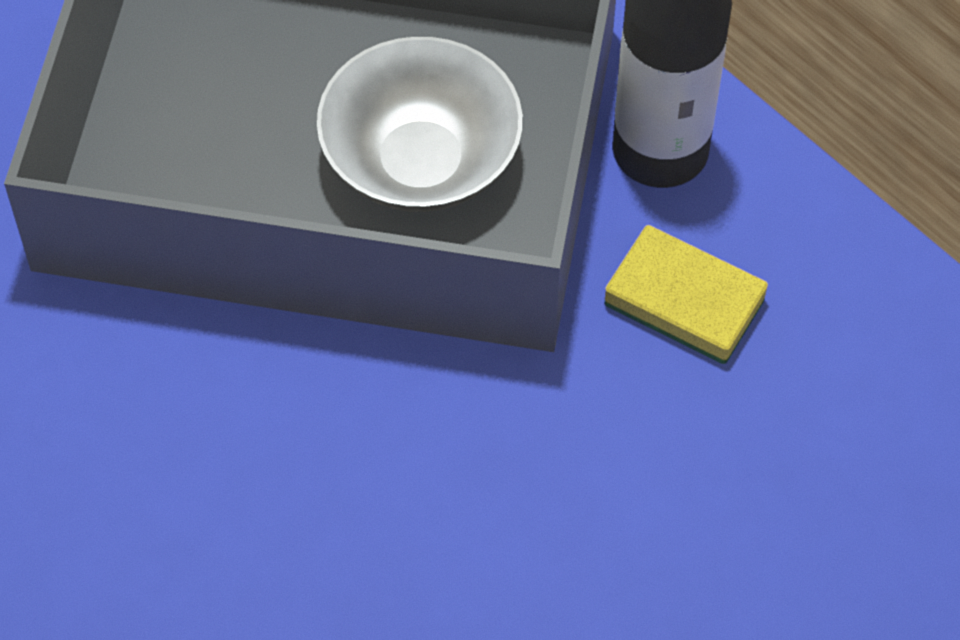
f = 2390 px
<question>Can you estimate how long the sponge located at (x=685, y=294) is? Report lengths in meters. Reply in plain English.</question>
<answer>The estimate for the length of the sponge located at (x=685, y=294) is 0.11 m.</answer>
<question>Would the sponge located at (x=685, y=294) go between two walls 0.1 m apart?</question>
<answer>Yes.</answer>
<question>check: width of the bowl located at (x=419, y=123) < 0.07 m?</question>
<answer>No.</answer>
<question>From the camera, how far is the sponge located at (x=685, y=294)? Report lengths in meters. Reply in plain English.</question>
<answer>The depth of the sponge located at (x=685, y=294) is 1.77 m.</answer>
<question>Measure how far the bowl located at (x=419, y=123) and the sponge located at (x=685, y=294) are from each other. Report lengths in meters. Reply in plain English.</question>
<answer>The direct distance between the bowl located at (x=419, y=123) and the sponge located at (x=685, y=294) works out to 0.26 m.</answer>
